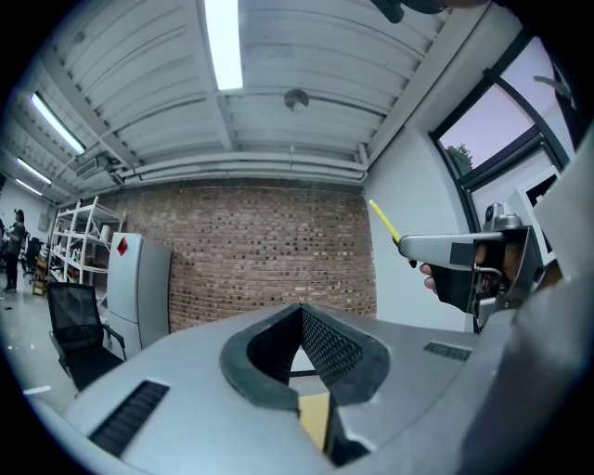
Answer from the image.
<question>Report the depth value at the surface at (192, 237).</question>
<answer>57.9 in</answer>
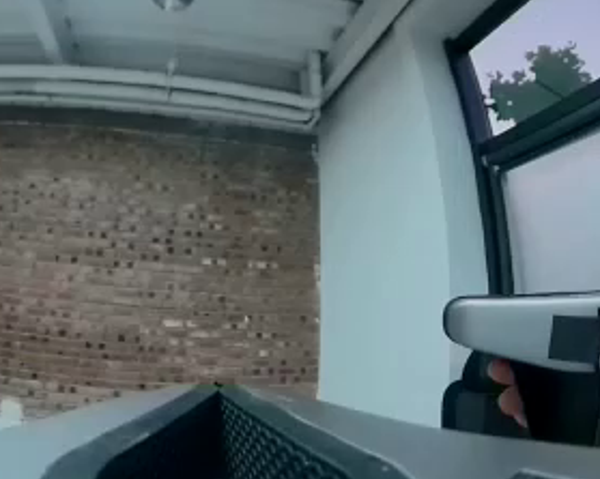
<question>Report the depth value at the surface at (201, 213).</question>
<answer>79.0 in</answer>
